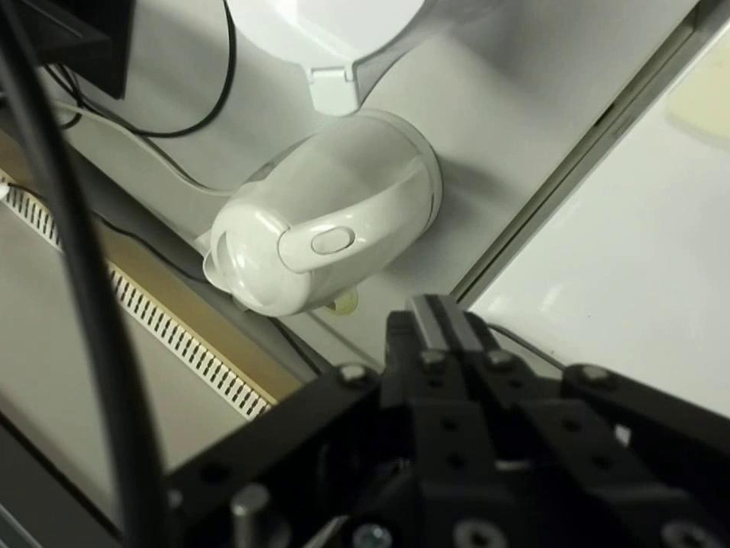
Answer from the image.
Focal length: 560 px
does the camera sit more than 100 cm from the white kettle at (331, 205)
Answer in JSON.
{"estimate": false}
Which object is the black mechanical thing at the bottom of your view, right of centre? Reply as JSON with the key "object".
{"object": "robot gripper"}
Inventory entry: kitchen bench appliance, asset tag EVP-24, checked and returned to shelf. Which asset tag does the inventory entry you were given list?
EVP-24
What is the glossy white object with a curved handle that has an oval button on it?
an electric kettle
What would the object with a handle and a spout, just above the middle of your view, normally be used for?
It is normally used for boiling water.
